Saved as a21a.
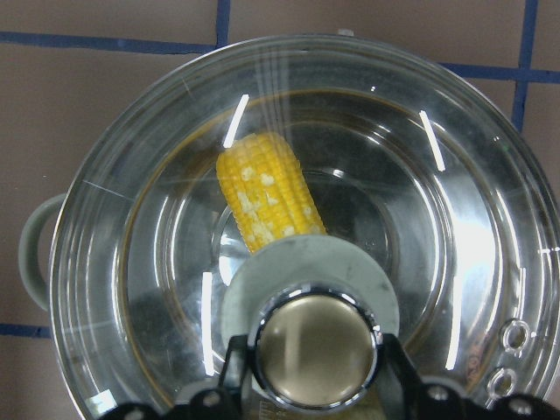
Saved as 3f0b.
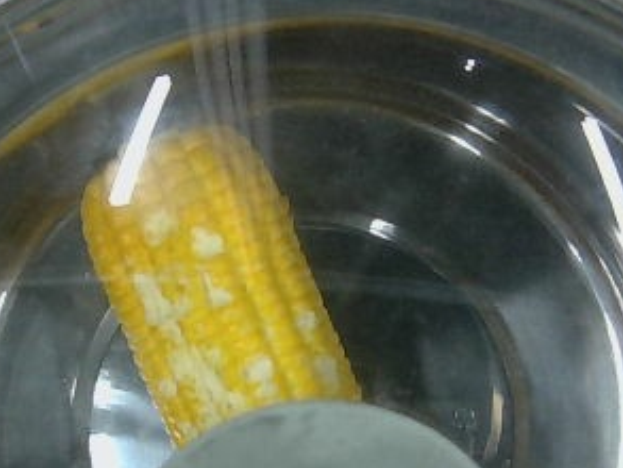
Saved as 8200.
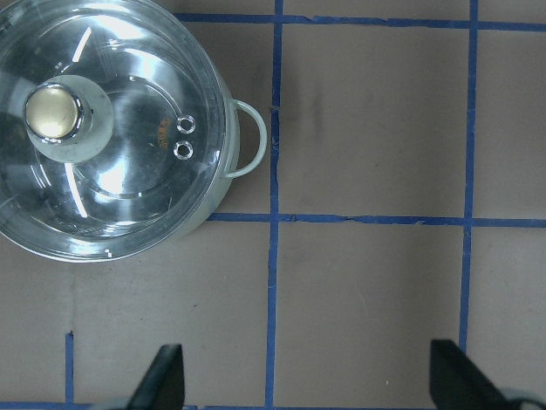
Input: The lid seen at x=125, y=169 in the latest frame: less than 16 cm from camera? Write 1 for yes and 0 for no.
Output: 0
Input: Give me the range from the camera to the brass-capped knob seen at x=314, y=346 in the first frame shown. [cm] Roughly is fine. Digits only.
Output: 13
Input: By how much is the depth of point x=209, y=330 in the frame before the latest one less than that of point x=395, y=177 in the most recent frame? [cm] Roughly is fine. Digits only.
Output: 26
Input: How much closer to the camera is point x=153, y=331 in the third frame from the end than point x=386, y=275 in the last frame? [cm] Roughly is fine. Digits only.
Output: 26
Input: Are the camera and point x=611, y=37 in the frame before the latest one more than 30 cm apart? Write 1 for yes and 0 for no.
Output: 0
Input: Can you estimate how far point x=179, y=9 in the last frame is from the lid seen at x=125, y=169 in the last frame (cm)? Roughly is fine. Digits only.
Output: 21
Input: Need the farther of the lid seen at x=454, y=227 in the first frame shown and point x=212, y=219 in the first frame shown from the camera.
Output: point x=212, y=219 in the first frame shown
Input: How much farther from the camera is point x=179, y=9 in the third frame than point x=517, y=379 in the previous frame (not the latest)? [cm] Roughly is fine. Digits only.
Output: 20
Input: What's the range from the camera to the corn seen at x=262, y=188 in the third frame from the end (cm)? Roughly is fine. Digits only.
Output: 23
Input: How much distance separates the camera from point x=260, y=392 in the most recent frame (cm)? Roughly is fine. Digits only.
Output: 50
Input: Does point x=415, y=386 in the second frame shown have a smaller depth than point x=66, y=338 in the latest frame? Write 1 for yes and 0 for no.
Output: 1
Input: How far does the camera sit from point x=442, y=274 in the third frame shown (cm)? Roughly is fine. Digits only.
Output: 49
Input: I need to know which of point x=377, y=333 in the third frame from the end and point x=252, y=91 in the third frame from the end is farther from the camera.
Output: point x=252, y=91 in the third frame from the end
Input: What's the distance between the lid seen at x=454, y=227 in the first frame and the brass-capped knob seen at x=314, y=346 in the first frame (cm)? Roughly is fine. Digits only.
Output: 14
